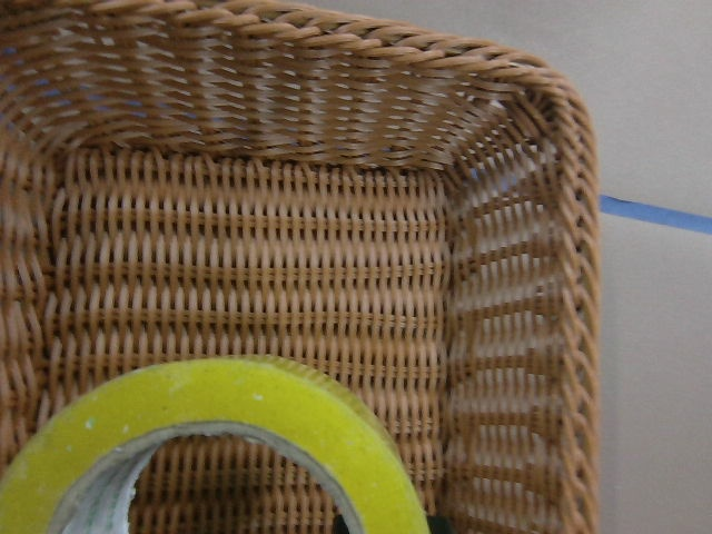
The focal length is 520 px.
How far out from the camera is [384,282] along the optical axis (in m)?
0.233

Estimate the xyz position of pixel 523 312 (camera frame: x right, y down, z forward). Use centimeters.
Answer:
(6.8, 1.7, 21.0)

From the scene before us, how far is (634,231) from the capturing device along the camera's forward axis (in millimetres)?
286

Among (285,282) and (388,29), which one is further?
(285,282)

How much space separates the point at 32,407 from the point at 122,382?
0.108 m

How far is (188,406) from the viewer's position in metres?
0.115

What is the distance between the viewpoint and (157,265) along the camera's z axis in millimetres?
210

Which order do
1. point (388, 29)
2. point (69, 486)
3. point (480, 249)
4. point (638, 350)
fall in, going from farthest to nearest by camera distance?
point (638, 350)
point (480, 249)
point (388, 29)
point (69, 486)

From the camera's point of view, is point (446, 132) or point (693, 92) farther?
point (693, 92)

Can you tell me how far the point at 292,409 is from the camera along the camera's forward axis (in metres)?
0.116

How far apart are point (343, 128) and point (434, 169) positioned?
5.0cm

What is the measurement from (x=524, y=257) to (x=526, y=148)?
0.046m

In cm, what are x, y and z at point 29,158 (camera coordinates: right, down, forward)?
(-12.4, -4.2, 19.6)

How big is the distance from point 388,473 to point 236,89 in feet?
0.491

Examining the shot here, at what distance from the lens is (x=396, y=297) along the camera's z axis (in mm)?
233

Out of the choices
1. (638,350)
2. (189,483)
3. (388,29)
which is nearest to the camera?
(388,29)

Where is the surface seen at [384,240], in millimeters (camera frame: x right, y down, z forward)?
(13, -13, 236)

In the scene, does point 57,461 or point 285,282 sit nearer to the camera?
point 57,461

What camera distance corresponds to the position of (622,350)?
0.909 feet

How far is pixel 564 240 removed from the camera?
0.198 meters

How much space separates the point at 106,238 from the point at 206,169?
4.9 centimetres

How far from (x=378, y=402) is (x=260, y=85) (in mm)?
140

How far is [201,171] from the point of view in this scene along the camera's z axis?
0.717 feet
